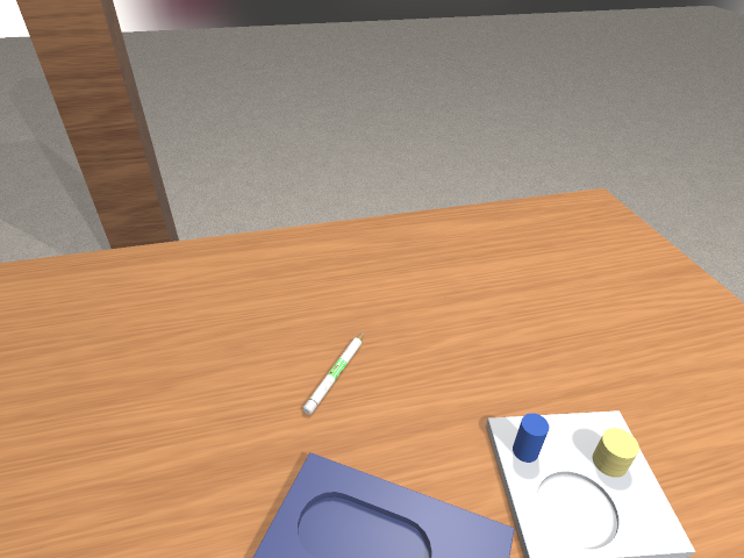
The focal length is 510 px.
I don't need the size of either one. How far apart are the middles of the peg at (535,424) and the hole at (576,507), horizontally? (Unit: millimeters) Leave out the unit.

46

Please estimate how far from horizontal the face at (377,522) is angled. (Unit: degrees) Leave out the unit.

0

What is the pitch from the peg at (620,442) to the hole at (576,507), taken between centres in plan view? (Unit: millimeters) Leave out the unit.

46

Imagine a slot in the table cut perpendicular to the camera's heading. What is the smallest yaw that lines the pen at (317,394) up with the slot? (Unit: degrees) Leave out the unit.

63

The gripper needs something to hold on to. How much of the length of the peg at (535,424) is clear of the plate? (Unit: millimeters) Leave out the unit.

31

